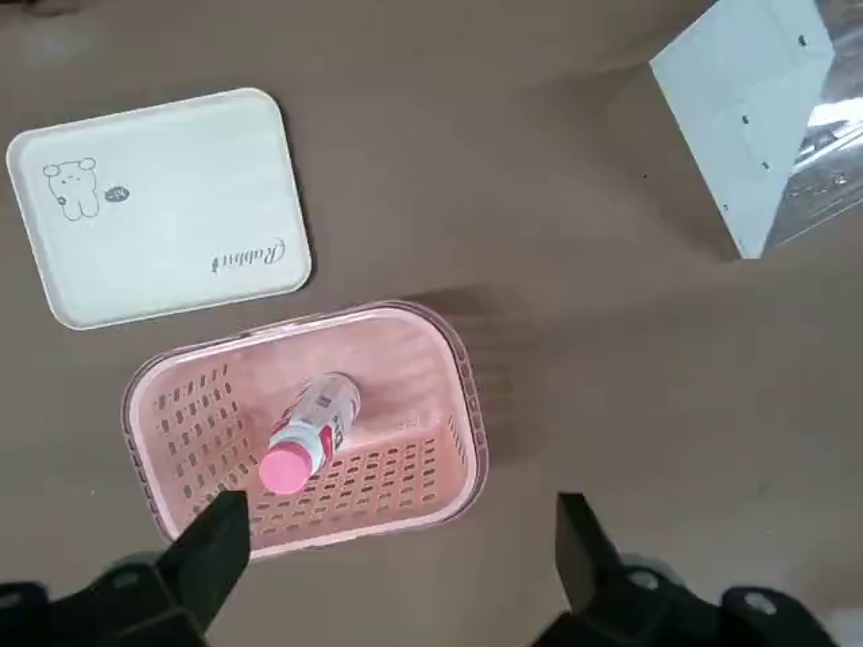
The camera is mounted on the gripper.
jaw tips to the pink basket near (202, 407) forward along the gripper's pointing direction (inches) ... 14.5
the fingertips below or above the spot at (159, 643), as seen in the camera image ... above
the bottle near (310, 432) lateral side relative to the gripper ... left
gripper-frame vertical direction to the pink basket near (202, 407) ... down
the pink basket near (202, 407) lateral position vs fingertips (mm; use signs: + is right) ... -235
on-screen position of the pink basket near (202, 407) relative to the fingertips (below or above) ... above
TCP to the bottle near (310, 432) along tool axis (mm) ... 280
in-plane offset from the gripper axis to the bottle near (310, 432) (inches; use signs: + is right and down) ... [-4.0, 2.8]
